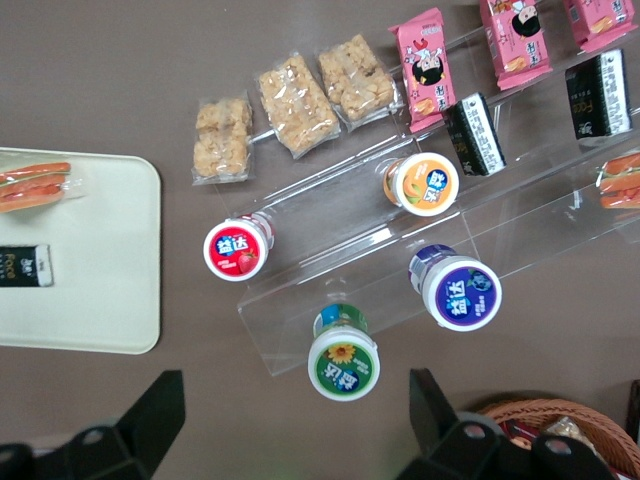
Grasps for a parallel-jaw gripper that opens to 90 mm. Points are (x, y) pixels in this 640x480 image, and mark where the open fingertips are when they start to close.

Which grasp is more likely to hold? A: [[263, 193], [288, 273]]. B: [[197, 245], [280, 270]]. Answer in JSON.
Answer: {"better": "B", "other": "slips"}

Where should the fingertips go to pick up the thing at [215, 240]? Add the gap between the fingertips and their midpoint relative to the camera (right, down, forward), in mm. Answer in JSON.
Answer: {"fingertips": [[217, 213], [266, 276]], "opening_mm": 76, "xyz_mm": [-78, 5, 368]}

